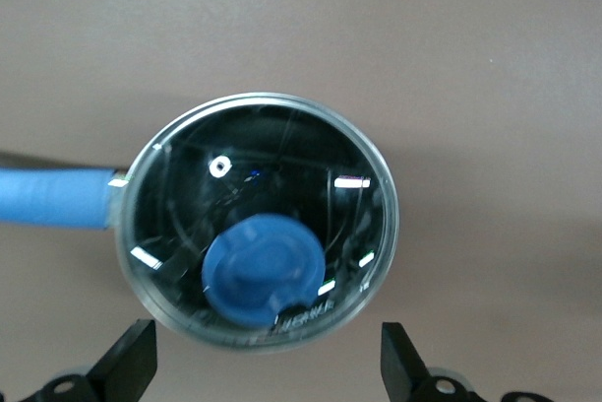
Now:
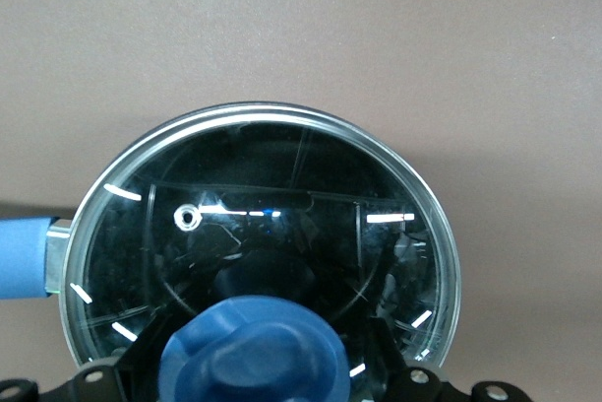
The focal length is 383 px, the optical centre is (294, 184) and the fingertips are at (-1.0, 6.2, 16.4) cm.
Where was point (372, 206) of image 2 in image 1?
[340, 172]
